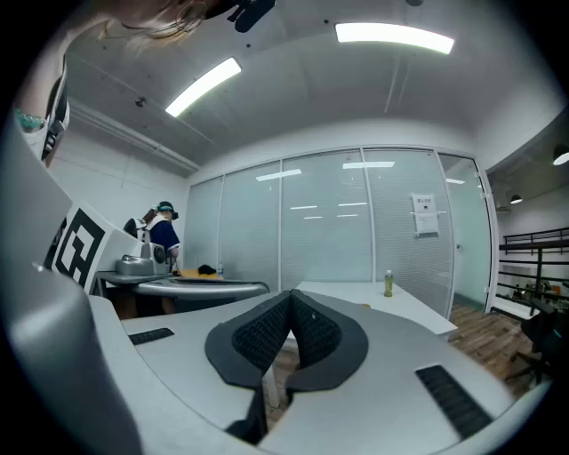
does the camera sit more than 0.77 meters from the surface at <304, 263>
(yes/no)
yes

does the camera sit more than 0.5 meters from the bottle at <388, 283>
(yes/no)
yes

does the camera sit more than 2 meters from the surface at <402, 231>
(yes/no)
no

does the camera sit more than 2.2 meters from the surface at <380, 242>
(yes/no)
no

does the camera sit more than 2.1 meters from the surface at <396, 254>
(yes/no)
no

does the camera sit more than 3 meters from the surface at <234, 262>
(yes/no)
no

